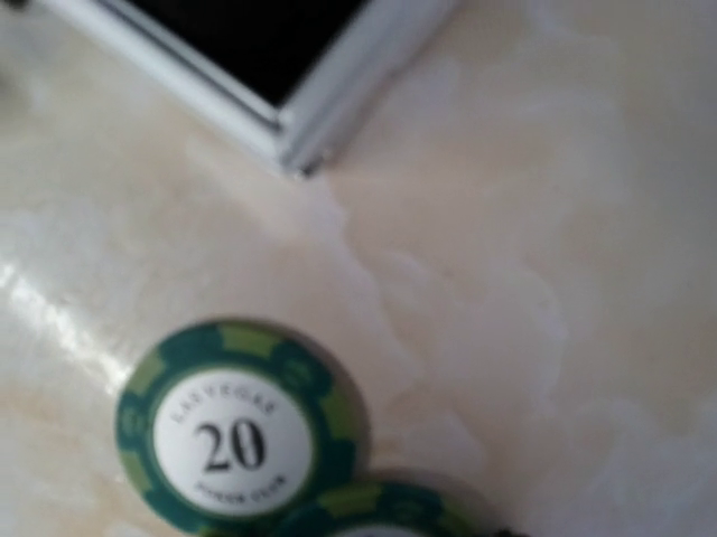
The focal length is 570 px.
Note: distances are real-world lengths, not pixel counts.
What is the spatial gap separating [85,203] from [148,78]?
2.2 centimetres

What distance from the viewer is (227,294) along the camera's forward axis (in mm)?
88

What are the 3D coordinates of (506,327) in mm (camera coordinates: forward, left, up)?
(88, -24, -9)

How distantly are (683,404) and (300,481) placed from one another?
67mm

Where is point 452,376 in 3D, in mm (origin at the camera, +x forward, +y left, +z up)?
(89, -16, -17)

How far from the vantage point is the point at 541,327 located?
0.288ft

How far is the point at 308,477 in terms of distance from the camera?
0.293 feet

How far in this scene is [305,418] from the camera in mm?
88

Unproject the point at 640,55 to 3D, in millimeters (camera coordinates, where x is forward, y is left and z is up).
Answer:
(81, -45, 34)

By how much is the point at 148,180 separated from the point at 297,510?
0.192 ft

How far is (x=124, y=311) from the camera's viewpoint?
89 millimetres

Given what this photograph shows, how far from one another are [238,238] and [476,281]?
1.47 inches

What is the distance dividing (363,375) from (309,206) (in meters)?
0.028

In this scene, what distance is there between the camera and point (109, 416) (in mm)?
92

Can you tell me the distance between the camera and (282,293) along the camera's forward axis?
88 millimetres

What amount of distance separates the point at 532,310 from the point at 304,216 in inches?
1.52

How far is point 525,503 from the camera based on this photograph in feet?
0.304

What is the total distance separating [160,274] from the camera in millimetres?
88
